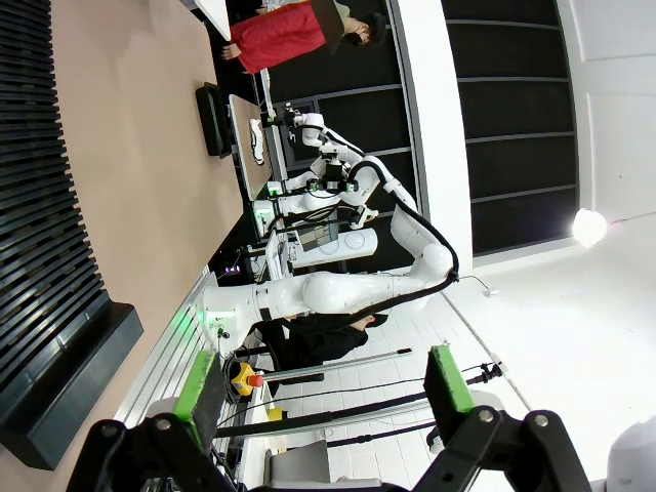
Which one's nearer, the spot at 253,382 or the spot at 556,52?
Answer:
The spot at 253,382
Depth estimate for the spot at 641,285, please. Round it.
Answer:
3.8 meters
Does the spot at 393,451 or the spot at 607,125 sit farther from the camera?
Answer:
The spot at 607,125
Find the depth of the spot at 596,290. Round it.
Answer:
4.0 meters
distance from camera to the spot at 446,303? Round it.
Answer:
4.7 meters
From the spot at 393,451, how far is the spot at 253,382? Round it.
Answer:
2.5 meters
How far are the spot at 641,285 and the spot at 446,303 from each other? Round it.
Answer:
2.9 meters
